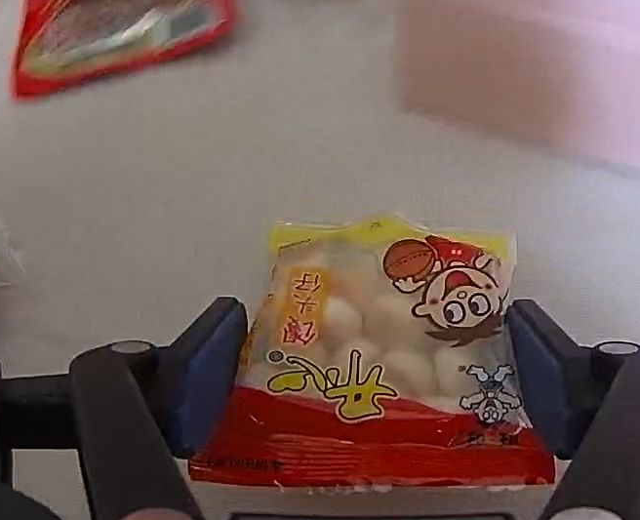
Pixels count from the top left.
In this image, the depth of the surface at (600,126) is roughly 20.9 centimeters.
The estimated distance from the surface at (220,77) to the surface at (321,467) is 18.7 centimeters.
Of the surface at (168,319) and the surface at (220,77), the camera is farther from the surface at (220,77).
In camera coordinates, the surface at (64,492) has a depth of 17.4 centimeters.
